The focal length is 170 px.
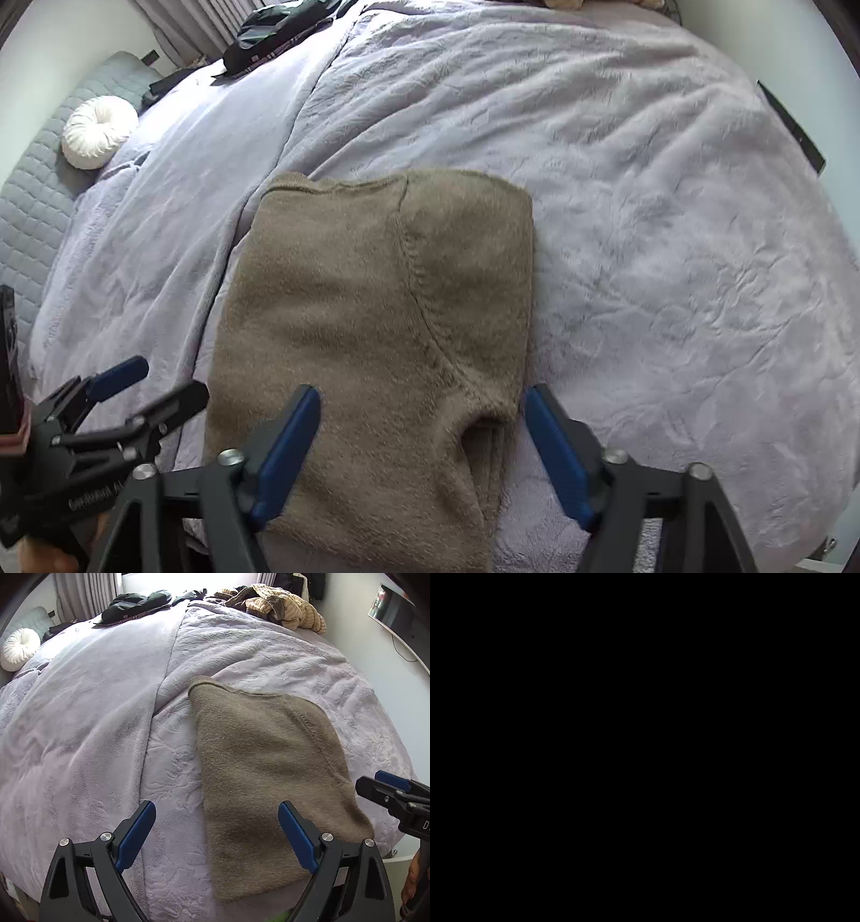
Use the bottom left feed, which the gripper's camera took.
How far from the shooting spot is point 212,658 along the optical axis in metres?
0.320

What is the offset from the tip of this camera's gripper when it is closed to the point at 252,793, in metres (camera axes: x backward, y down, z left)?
(-0.021, 0.001, -0.034)

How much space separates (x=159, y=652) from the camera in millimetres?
336

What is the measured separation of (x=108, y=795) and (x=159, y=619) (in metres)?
0.627

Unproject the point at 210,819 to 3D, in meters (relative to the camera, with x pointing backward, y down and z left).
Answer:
(-0.149, 0.060, 0.006)

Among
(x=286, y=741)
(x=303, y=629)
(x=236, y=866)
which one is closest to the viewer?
(x=236, y=866)

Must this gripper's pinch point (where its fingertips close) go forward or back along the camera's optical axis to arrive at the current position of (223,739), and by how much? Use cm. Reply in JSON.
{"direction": "forward", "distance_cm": 4.7}

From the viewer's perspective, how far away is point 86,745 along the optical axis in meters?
0.202

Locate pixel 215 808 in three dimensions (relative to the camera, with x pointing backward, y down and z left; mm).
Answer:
(-148, 48, 1)

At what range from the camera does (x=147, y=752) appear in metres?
0.219

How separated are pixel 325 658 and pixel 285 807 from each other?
54.4 centimetres

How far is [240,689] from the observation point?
26.2 cm

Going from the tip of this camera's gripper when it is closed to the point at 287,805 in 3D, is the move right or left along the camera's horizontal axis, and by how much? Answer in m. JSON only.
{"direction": "right", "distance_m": 0.047}

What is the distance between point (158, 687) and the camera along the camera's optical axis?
0.269 metres

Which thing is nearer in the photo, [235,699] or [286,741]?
[286,741]

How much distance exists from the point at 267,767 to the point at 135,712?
21.4 cm

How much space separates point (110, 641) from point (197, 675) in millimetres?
347

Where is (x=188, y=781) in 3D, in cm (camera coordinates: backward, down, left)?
(-20.3, 3.1, 3.4)

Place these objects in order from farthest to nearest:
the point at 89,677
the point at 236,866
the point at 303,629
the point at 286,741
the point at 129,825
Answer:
the point at 303,629 → the point at 89,677 → the point at 286,741 → the point at 236,866 → the point at 129,825

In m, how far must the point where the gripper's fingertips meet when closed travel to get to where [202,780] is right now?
0.042

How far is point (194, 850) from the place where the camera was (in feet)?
0.525

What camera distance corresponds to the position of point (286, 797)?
0.506 feet

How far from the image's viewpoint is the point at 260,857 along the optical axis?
0.129 m

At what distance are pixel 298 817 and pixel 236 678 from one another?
30.0cm

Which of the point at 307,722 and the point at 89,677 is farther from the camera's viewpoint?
the point at 89,677

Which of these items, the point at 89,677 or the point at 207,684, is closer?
the point at 207,684

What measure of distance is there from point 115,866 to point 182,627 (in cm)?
61.8
